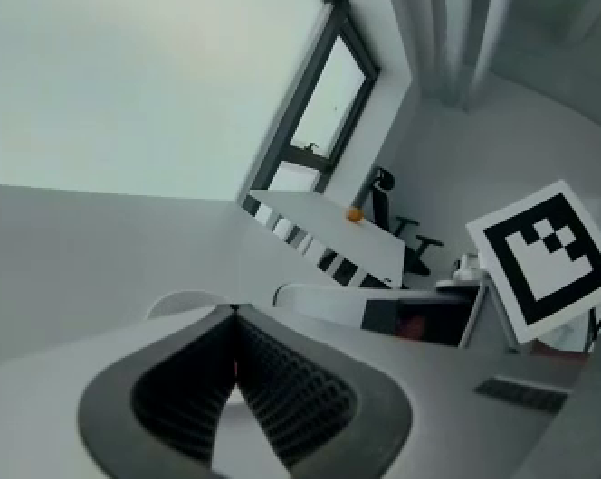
Of the two, the surface at (279, 259) and the surface at (444, 112), which one is farther back?
The surface at (444, 112)
In this picture, how far from the camera is the surface at (337, 42) in m? A rough figure will do.
1.3 m
If you measured from the camera, how much farther would the surface at (431, 235) be than the surface at (145, 9) in m? A rough figure will do.
2.4 m
At what distance from the camera does the surface at (375, 29) appear in m? A rough figure will do.
1.3 m
